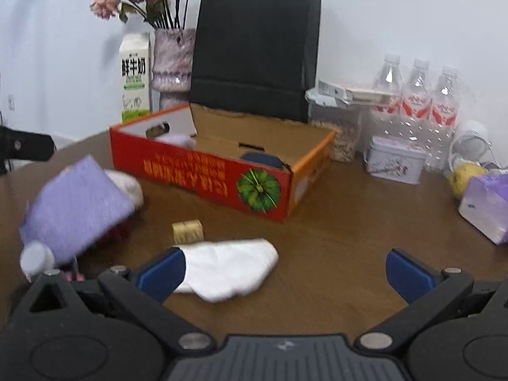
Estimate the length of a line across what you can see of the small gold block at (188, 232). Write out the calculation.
Real size: about 3.4 cm
Edges: (172, 235), (203, 230)
Apparent size = sqrt((203 - 172)^2 + (235 - 230)^2) = 31 px
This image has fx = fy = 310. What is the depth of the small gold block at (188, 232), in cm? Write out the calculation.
Depth = focal length * real size / apparent size = 310 * 3.4 / 31 = 34.0 cm
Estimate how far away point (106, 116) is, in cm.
90.2
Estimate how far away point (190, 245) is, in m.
0.316
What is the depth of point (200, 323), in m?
0.227
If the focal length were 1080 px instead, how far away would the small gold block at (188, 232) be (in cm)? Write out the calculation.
Depth = focal length * real size / apparent size = 1080 * 3.4 / 31 = 118.5 cm
